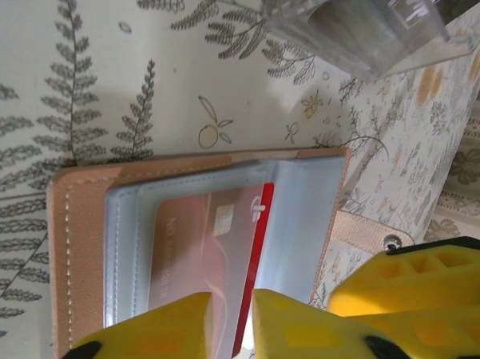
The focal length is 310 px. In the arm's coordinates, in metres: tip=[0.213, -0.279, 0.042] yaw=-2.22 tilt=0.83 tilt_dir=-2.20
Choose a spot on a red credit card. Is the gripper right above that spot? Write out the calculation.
Red credit card: at (205, 234)
Spot straight below the gripper: (193, 279)
Error right in the image ≈ 0.006 m
Error up in the image ≈ 0.016 m
Image right, in the arm's axes = (cos(yaw), sin(yaw)) = (cos(-2.22), sin(-2.22)) = (-0.605, -0.797)
Image up, in the arm's axes = (-sin(yaw), cos(yaw)) = (0.797, -0.605)
Move = error right · image right + error up · image up = 0.006 · (-0.605, -0.797) + 0.016 · (0.797, -0.605) = (0.009, -0.014) m
Goal = tip + move = (0.213, -0.279) + (0.009, -0.014) = (0.222, -0.293) m
Distance to move = √(0.009² + (-0.014)²) = 0.017 m
Lined up (within 0.02 m)? 0.017 < 0.02, so yes
